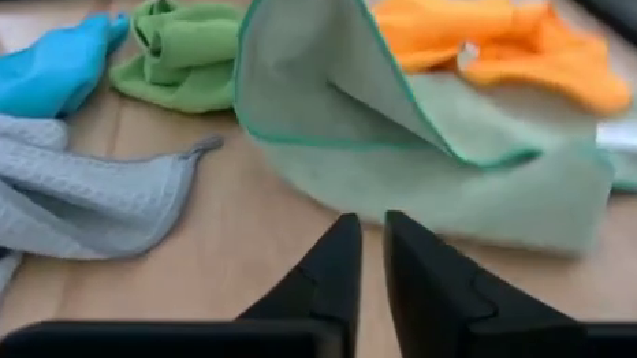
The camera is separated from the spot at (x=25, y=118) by 32.6 centimetres.
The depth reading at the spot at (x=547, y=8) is 38.7 centimetres.
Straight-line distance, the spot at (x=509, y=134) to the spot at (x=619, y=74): 19.7 centimetres.
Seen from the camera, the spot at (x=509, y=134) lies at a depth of 29.2 centimetres.
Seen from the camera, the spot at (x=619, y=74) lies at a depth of 39.8 centimetres.
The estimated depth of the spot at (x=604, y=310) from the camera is 24.1 centimetres.
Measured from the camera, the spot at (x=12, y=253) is 25.6 centimetres away.
